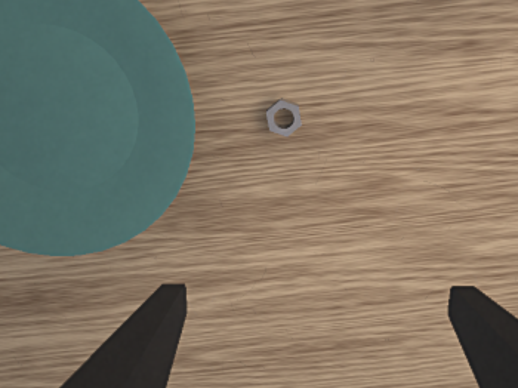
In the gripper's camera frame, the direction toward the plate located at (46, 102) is up.
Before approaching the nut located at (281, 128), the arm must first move 0.5in left and 0.2in up.
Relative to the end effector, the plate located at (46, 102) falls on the left.
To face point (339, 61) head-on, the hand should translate 1.3in right and 2.2in up.
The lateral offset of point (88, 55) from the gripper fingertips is 6.4in left.
